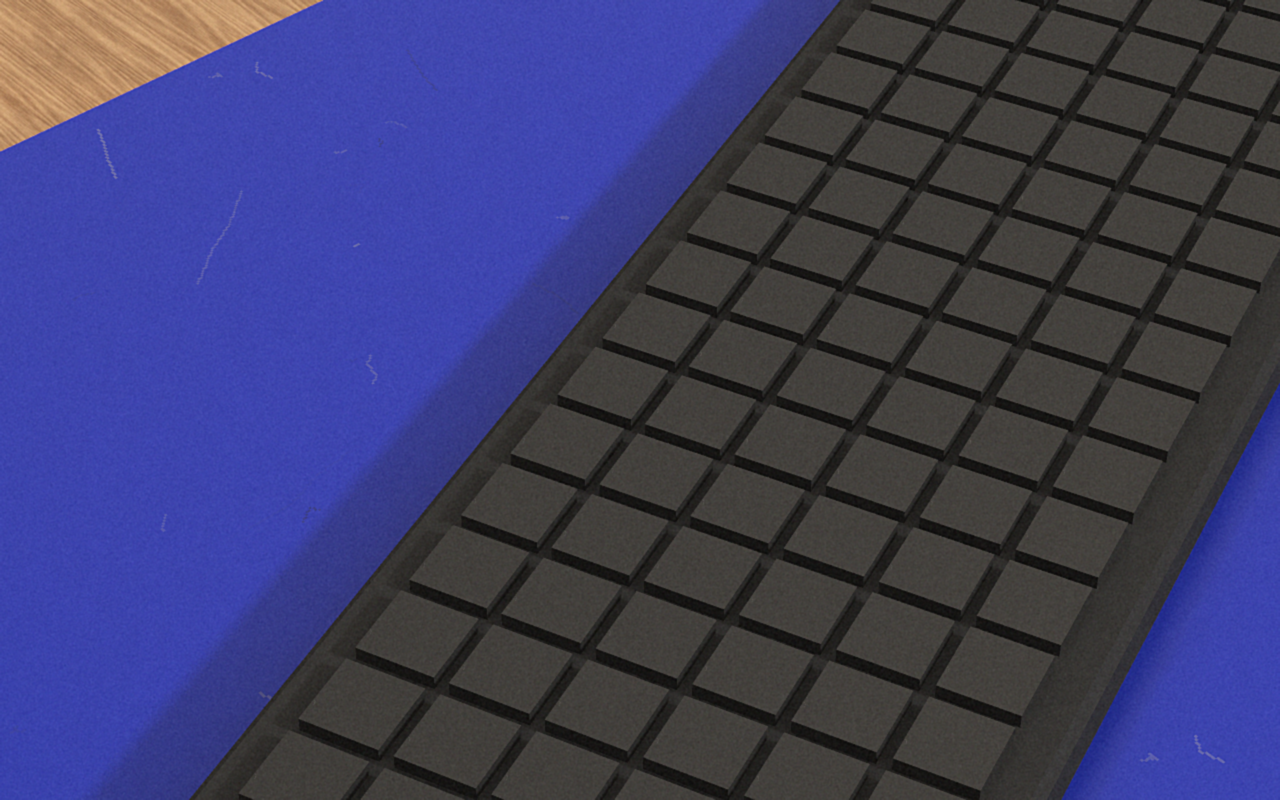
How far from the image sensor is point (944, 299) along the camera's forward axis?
60.0cm

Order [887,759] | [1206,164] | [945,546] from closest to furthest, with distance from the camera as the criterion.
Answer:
[887,759] → [945,546] → [1206,164]

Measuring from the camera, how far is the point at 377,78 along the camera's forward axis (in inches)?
26.85

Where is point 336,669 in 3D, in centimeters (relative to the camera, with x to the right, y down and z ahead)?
(-5.4, 4.8, 52.3)

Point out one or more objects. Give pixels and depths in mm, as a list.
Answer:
- keyboard (847,440): 568 mm

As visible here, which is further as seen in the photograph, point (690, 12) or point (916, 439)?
point (690, 12)

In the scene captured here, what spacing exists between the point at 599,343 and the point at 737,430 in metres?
0.039

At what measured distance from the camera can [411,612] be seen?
0.529 meters

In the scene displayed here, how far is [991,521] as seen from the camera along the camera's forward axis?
547mm

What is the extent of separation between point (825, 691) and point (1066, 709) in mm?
42

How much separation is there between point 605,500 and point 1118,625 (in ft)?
0.318

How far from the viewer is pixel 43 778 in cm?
52.2

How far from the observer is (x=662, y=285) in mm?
599

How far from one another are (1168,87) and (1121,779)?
190 mm

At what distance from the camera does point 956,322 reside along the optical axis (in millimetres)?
592

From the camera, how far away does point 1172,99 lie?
652mm

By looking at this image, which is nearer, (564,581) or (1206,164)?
(564,581)

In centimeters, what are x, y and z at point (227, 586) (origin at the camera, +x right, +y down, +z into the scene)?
(-7.8, 3.5, 55.8)
